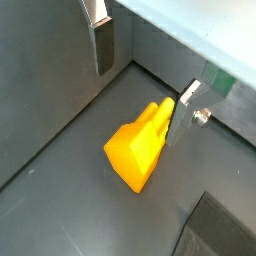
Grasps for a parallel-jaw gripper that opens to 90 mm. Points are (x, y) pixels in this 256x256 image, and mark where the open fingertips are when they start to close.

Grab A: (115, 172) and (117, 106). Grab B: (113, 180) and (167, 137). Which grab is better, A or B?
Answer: B

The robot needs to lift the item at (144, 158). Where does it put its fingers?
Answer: [[112, 176], [154, 124]]

